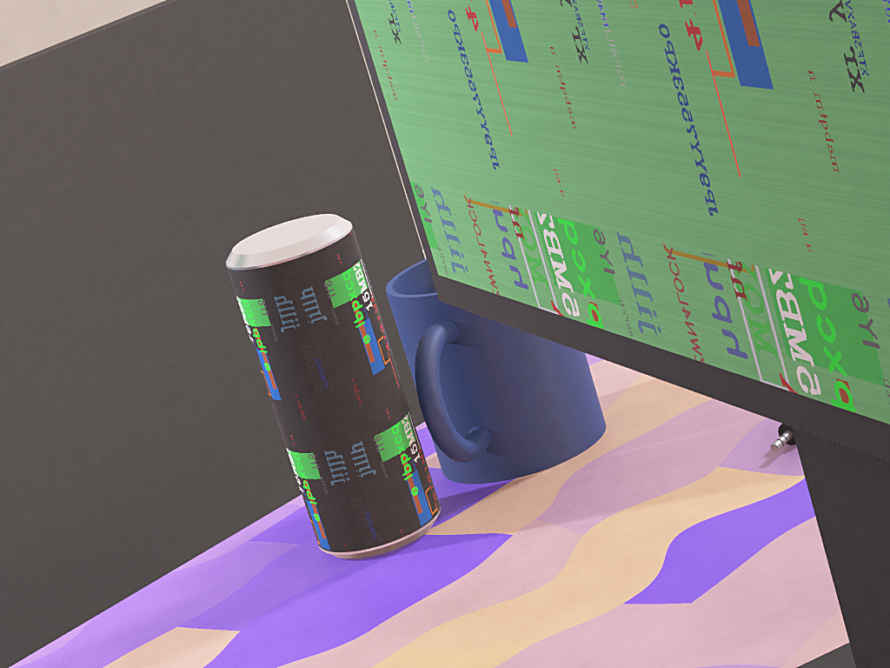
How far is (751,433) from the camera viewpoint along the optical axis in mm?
1004

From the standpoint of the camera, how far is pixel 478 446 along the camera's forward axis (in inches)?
40.16

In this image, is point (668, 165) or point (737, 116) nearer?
point (737, 116)

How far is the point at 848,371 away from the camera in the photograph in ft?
1.938

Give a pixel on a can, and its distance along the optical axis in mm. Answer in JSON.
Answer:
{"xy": [334, 385], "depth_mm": 973}

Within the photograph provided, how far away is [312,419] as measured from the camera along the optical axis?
978mm

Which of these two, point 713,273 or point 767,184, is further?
point 713,273

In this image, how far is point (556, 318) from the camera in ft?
2.485

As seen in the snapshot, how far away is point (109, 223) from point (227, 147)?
3.84 inches

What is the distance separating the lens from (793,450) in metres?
0.971

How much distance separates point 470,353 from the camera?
1.021 meters

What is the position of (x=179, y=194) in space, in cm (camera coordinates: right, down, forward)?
(-15.7, -8.2, 144.4)

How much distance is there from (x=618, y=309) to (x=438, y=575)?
0.272 m

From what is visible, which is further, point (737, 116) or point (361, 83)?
point (361, 83)

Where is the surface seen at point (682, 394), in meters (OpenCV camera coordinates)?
(0.105, 0.027, 1.077)

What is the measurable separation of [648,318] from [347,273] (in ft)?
0.973

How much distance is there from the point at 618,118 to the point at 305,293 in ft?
1.060

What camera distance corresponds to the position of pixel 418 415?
1571mm
